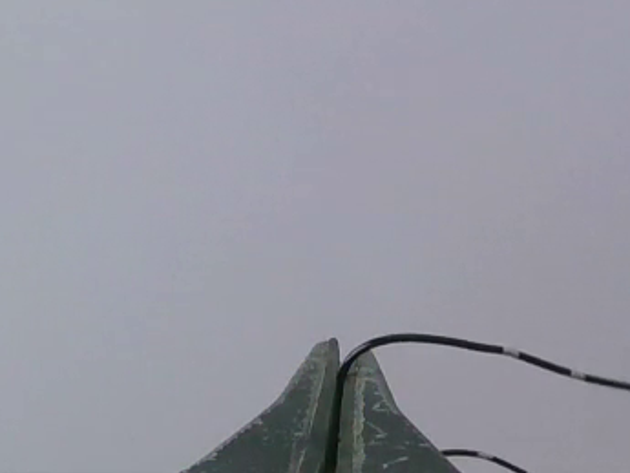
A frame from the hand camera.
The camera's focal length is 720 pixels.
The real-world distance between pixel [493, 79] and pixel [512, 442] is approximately 12.2 inches.
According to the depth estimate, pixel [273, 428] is 3.8 inches from the camera.
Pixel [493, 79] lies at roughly 22.7 inches from the camera.
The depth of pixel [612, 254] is 23.8 inches.
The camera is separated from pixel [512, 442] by 23.7 inches.
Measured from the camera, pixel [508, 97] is 22.8 inches away.
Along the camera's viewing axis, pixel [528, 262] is 23.4 inches out.
